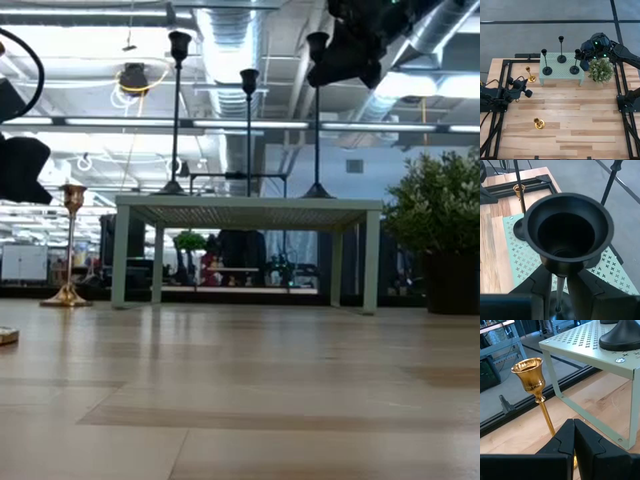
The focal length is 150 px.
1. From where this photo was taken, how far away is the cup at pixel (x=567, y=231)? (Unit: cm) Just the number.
9.2
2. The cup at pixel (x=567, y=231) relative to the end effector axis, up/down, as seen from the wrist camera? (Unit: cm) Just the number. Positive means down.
-2.9
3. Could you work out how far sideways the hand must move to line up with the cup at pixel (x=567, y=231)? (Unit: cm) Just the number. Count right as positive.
0.3
